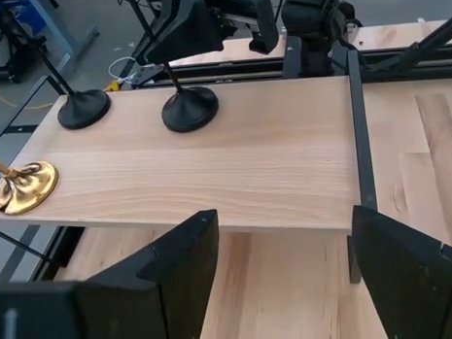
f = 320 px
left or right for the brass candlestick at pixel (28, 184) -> Left.
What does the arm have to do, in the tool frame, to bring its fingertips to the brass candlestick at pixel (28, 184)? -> 10.1 in to the left, 2.9 in down, 8.2 in forward.
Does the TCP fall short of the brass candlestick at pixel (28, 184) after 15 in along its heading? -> Nope.
